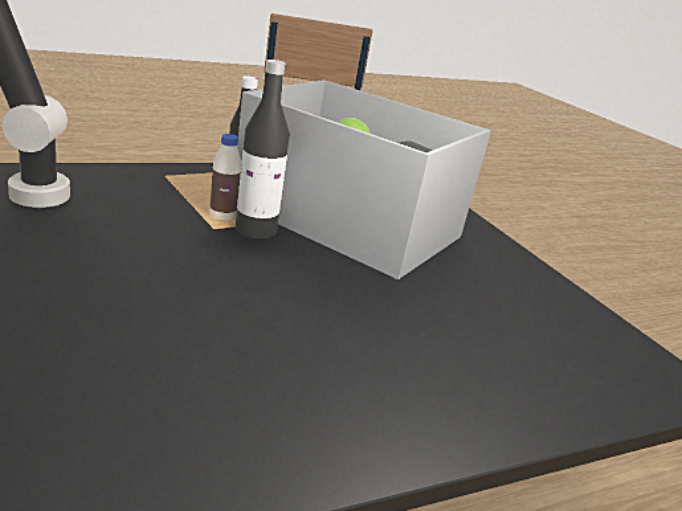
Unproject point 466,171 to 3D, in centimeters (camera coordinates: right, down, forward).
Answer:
(22.6, -15.2, 112.2)

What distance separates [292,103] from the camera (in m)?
1.24

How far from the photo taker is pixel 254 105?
110.2 cm

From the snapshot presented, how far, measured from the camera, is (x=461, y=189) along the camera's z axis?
1.14m

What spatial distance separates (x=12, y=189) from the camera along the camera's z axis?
1.04 metres

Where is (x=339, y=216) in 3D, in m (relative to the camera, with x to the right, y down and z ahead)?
(-0.003, -0.068, 1.072)

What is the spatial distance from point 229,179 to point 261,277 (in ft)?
0.73

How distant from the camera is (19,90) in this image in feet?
3.19

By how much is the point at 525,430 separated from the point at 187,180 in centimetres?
82.9

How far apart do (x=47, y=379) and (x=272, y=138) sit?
0.51m

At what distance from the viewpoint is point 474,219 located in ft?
4.42

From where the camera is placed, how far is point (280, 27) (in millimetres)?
2483

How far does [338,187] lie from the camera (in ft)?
3.46

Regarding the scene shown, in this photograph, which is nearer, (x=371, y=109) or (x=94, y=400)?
(x=94, y=400)

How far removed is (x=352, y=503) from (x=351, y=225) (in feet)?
1.76

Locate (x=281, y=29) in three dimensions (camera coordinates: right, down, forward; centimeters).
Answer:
(-24.2, -91.8, 248.8)

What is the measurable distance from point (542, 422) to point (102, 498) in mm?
516

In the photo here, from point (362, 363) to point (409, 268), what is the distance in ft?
0.95

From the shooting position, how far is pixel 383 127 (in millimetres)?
1260
